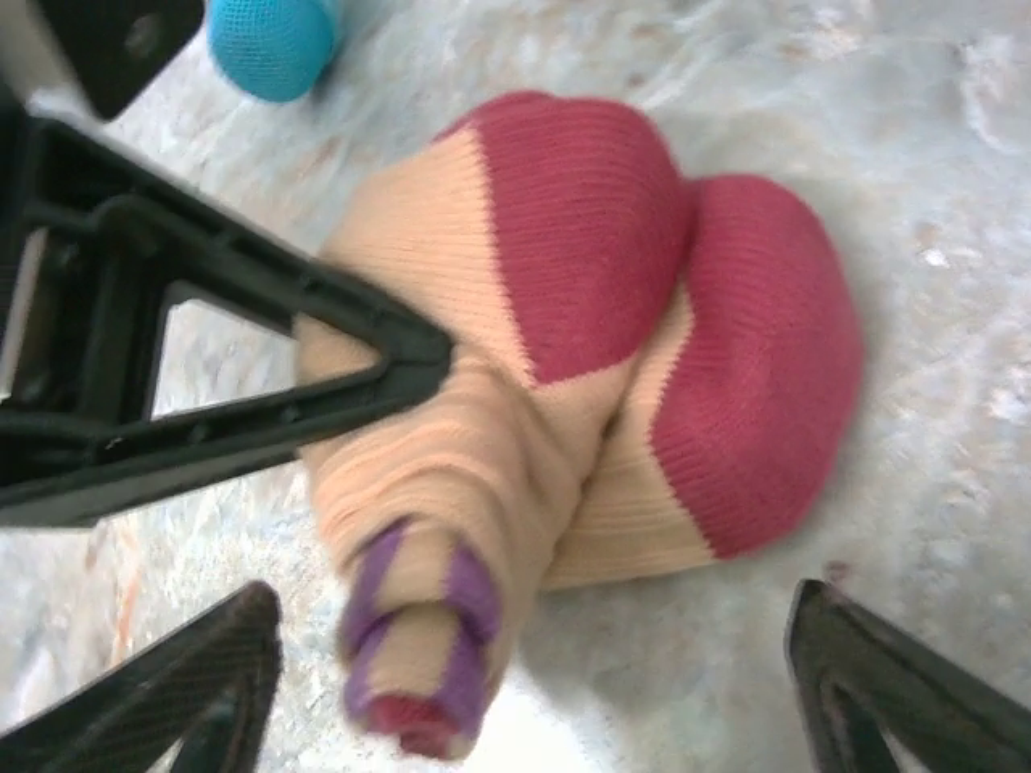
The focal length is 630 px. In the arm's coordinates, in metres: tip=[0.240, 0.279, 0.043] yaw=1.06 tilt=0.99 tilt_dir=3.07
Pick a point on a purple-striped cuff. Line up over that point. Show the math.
Purple-striped cuff: pixel (427, 646)
Where the gripper would land: (535, 617)
Gap right in the picture ≈ -0.009 m
Gap up in the picture ≈ -0.004 m
Picture right, in the arm's axes = (cos(yaw), sin(yaw)) = (cos(1.06), sin(1.06)) = (0.489, 0.872)
Picture up, in the arm's axes = (-sin(yaw), cos(yaw)) = (-0.872, 0.489)
Move = gap right × picture right + gap up × picture up = -0.009 × (0.489, 0.872) + (-0.004) × (-0.872, 0.489) = (-0.001, -0.010) m
Target = tip + move = (0.240, 0.279) + (-0.001, -0.010) = (0.239, 0.269) m
Distance to move = √((-0.001)² + (-0.010)²) = 0.010 m
Lined up to begin with (within 0.02 m)? 0.010 < 0.02, so yes
